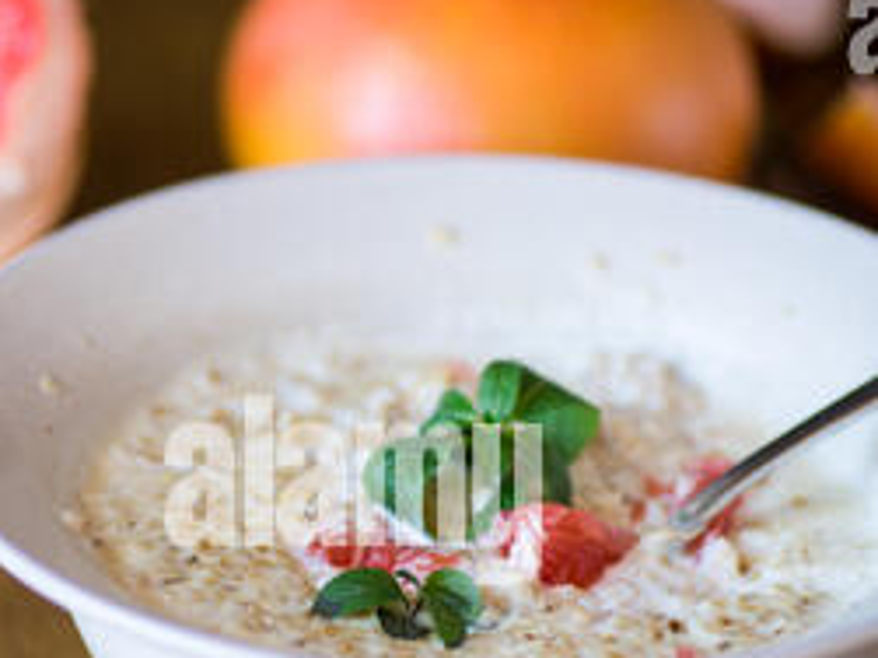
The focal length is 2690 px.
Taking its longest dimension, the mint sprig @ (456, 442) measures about four centimetres.
